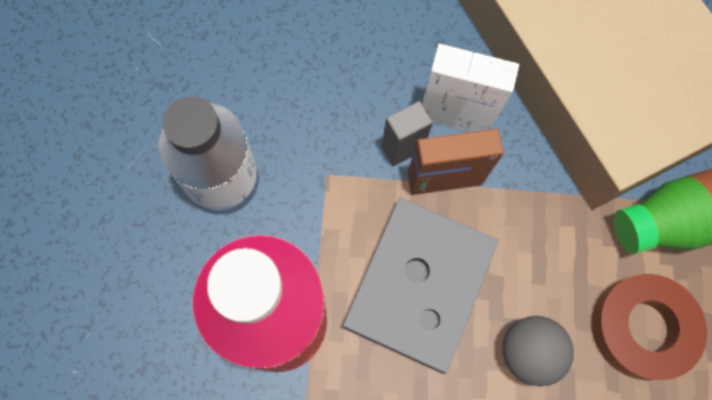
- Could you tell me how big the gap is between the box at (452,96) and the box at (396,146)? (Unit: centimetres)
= 1
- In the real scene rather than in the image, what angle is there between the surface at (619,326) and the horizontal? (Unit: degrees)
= 0
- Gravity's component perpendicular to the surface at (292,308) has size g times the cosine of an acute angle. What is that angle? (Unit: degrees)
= 61
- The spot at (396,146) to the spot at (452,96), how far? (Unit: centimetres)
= 5
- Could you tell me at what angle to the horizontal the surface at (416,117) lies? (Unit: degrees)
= 0
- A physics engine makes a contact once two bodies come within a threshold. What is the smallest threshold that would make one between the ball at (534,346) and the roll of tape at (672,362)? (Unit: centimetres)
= 2
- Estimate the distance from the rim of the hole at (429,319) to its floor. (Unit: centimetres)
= 1
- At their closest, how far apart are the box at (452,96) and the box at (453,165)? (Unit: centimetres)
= 2
